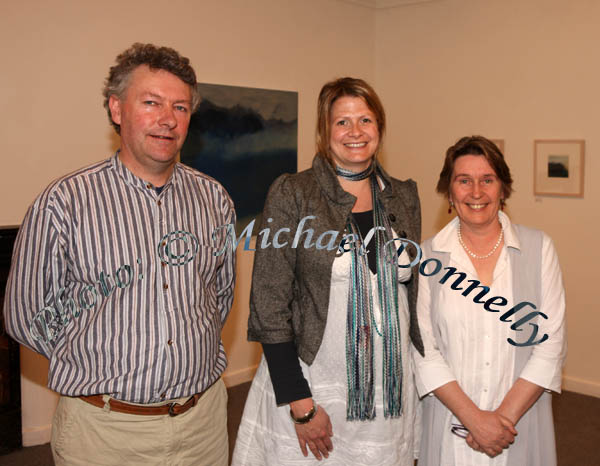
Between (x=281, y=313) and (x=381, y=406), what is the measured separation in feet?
1.42

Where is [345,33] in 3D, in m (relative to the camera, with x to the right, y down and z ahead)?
(0.38, -1.67, 5.09)

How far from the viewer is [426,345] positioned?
1997 millimetres

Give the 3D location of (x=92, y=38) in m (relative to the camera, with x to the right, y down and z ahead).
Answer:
(-1.19, -1.12, 3.48)

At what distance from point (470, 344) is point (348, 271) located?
1.59ft

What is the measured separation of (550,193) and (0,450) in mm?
3938

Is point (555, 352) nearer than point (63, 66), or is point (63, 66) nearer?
point (555, 352)

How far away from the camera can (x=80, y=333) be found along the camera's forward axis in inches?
69.6

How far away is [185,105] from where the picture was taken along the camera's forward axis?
1.91 metres

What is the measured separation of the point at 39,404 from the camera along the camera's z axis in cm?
348

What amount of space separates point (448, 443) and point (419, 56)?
3.81 meters

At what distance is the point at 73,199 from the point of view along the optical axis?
177 centimetres

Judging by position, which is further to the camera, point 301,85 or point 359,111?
point 301,85

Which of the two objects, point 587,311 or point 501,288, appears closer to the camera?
point 501,288

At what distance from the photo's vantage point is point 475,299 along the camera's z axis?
6.27ft

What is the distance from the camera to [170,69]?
187 centimetres

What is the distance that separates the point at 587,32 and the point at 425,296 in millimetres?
3097

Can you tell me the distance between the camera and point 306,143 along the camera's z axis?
15.7 ft

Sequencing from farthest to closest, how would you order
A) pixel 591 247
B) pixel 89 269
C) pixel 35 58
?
pixel 591 247, pixel 35 58, pixel 89 269

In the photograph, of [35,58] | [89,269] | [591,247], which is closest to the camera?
[89,269]

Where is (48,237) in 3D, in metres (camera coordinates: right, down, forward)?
(-0.72, 0.01, 1.73)

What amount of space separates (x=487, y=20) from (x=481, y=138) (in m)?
3.05

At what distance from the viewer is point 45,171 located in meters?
3.36
